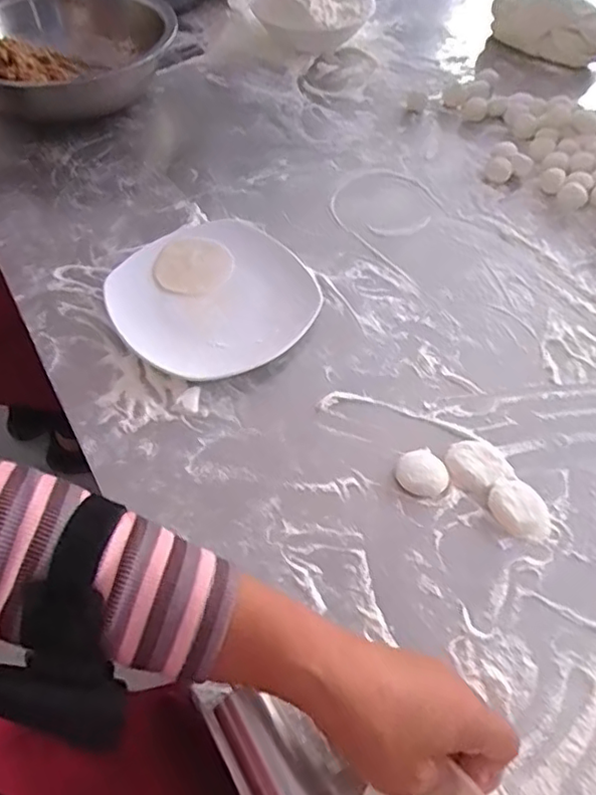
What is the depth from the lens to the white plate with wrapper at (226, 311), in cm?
56.3
